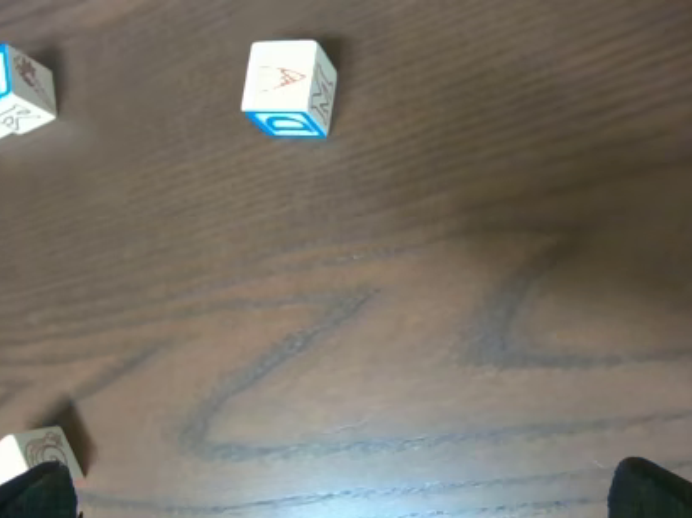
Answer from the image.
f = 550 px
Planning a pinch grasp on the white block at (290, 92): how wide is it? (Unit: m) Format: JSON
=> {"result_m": 0.038}
